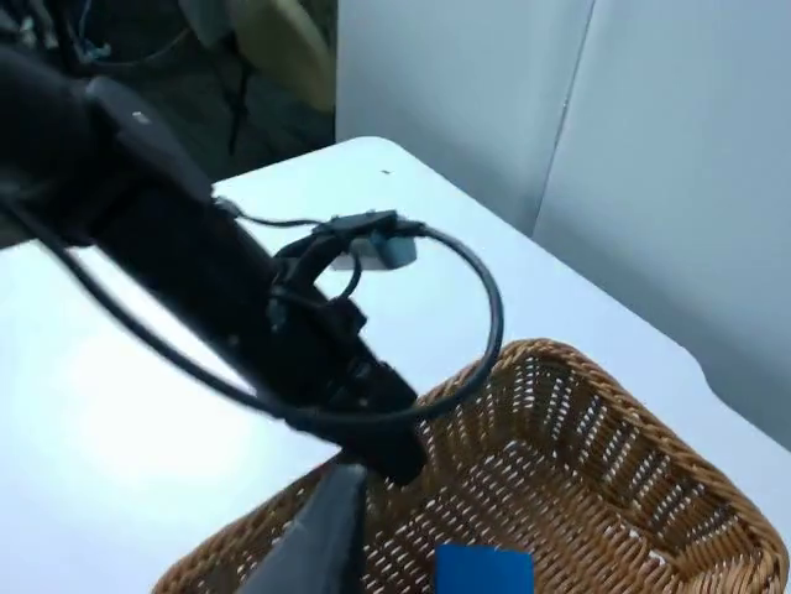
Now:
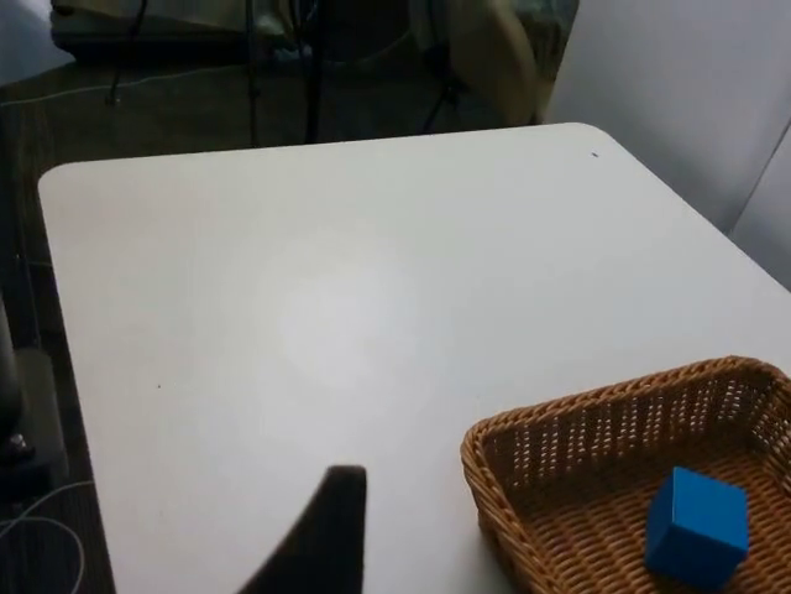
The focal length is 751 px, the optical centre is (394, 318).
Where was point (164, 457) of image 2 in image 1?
out of view
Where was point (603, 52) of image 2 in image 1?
[377, 49]
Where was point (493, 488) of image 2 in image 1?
out of view
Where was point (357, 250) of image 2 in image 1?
[132, 359]
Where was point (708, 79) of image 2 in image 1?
[482, 72]
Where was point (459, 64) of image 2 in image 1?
[249, 55]
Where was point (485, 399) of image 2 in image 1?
hidden
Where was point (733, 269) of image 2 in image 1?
[539, 274]
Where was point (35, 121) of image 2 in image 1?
out of view
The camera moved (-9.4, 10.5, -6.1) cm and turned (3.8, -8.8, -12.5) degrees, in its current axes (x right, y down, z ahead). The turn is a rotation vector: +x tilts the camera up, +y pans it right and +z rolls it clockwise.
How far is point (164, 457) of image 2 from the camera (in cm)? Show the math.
Match in image 1: out of view, so can't triangulate
Estimated depth ~ 52.1 cm
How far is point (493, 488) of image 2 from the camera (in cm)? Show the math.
Match in image 1: out of view, so can't triangulate
Estimated depth ~ 46.7 cm
